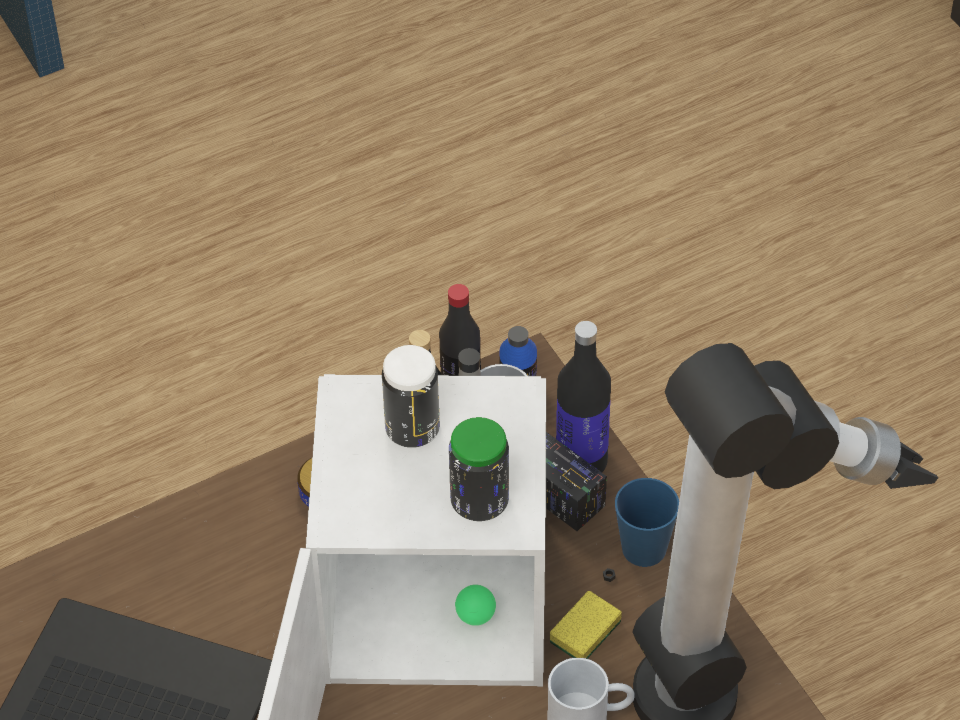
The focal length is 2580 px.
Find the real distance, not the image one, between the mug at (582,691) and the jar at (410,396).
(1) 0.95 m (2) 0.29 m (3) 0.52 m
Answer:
3
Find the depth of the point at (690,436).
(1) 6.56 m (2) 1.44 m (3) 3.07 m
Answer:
3
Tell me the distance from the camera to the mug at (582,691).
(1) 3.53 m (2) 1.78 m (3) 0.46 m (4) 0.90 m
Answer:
1
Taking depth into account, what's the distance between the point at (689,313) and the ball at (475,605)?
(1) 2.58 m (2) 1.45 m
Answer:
2
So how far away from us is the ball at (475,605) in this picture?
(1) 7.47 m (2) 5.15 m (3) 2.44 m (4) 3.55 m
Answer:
4
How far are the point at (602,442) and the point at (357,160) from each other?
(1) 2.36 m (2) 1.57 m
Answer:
2
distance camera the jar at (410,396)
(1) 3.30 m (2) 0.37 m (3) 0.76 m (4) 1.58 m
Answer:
1
